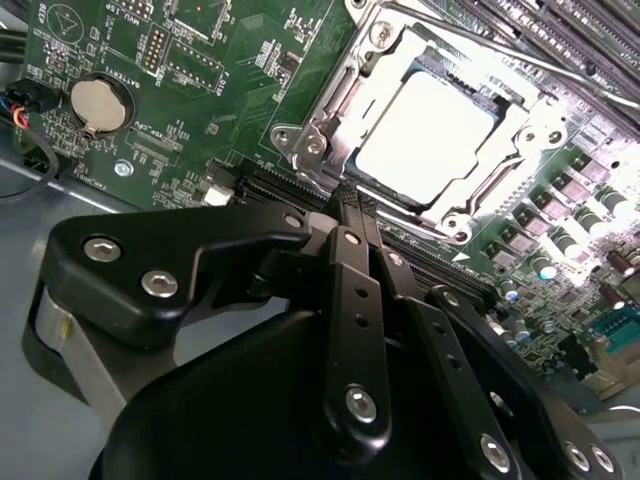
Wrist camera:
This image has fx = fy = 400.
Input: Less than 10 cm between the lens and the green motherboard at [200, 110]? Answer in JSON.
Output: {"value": false}
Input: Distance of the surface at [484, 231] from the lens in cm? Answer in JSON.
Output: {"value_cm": 18.4}
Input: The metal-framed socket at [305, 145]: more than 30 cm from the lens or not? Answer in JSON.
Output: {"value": false}
